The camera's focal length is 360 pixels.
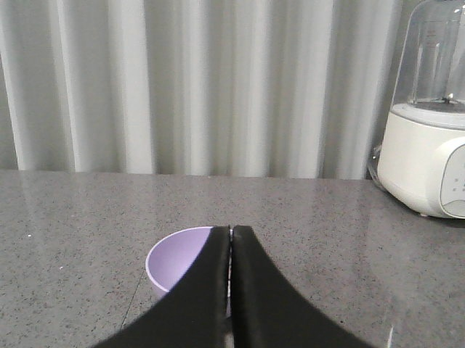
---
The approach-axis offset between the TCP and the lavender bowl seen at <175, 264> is 0.264m.
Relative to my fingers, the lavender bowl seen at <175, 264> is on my left.
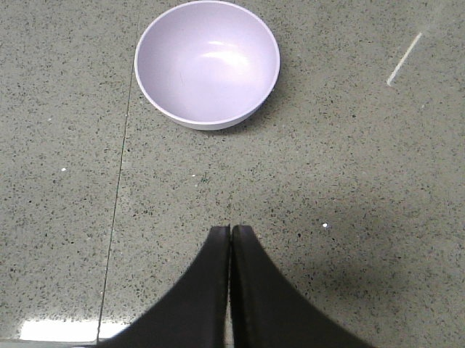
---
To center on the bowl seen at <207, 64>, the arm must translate left.
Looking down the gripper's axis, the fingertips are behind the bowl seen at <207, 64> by 0.293m.
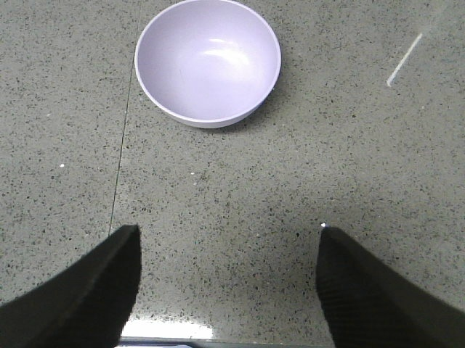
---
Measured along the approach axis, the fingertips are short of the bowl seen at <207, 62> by 0.291m.
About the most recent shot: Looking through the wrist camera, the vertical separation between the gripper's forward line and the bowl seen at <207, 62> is 0.033m up.
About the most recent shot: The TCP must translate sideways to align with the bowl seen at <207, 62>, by 0.024m to the left.
